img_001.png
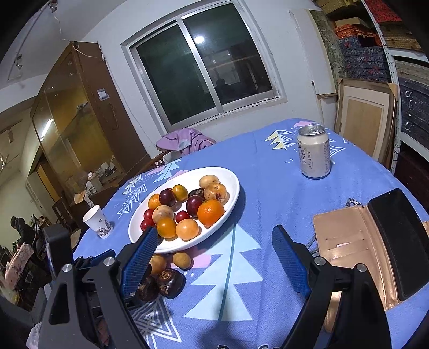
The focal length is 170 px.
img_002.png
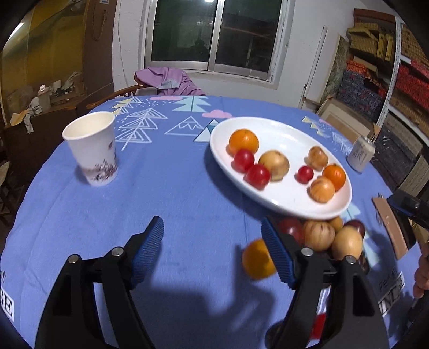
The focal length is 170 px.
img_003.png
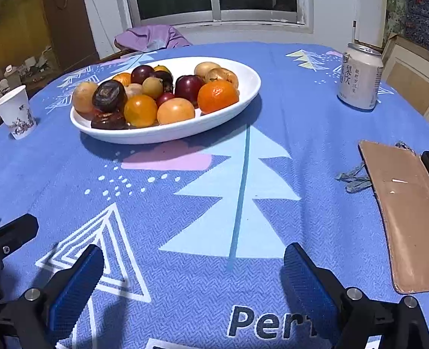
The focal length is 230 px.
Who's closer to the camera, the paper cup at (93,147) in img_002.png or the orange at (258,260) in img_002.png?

The orange is closer.

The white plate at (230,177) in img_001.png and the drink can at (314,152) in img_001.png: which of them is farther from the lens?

I'd go with the white plate.

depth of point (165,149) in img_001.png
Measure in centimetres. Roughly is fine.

About 121 centimeters.

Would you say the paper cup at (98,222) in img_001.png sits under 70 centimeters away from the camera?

Yep.

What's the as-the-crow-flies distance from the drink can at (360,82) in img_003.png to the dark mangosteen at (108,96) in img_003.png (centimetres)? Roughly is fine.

Approximately 33 centimeters.

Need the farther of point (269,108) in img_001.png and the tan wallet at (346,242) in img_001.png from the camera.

Point (269,108) in img_001.png.

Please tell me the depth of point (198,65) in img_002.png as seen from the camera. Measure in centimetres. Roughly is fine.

It's 114 centimeters away.

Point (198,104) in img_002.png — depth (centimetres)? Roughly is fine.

43 centimeters from the camera.

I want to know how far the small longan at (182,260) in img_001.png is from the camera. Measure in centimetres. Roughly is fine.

Close to 22 centimeters.

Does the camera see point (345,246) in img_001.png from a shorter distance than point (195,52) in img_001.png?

Yep.

